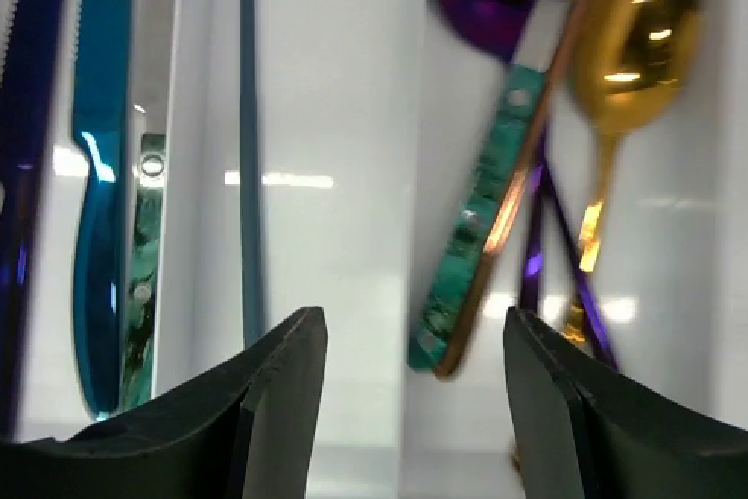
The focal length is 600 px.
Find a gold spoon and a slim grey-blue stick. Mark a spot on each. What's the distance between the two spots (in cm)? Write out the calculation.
Gold spoon: at (634, 57), depth ≈ 20.5 cm
Slim grey-blue stick: at (253, 247), depth ≈ 22.1 cm
Offset across the image ≈ 15.0 cm
Depth offset = 22.1 - 20.5 = 1.6 cm
Straight-line distance = √(offset across the image² + depth offset²) = √(15.0² + 1.6²) = 15.1 cm
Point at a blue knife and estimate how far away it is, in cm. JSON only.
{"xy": [23, 99], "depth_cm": 21.9}
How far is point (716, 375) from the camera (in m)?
0.23
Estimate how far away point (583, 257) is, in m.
0.22
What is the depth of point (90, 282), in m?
0.22
